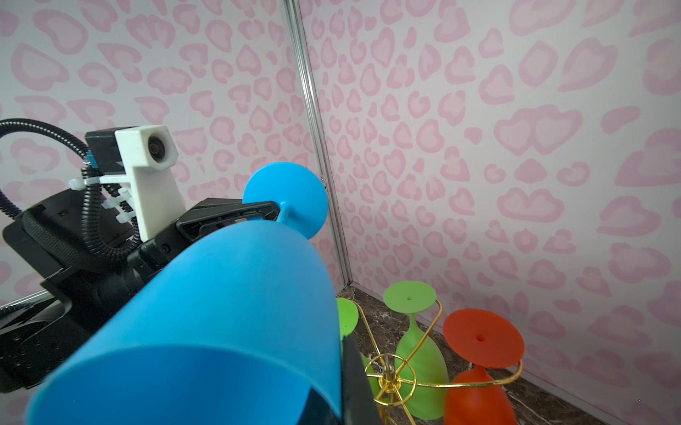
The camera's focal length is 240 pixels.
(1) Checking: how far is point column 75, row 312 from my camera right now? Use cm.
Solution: approximately 21.4 cm
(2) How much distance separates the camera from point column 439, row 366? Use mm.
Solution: approximately 348 mm
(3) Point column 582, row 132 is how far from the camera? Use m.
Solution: approximately 0.374 m
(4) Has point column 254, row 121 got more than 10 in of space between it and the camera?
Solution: yes
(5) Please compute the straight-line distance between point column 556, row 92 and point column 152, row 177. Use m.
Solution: approximately 0.560 m
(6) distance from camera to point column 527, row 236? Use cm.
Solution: approximately 47.4 cm
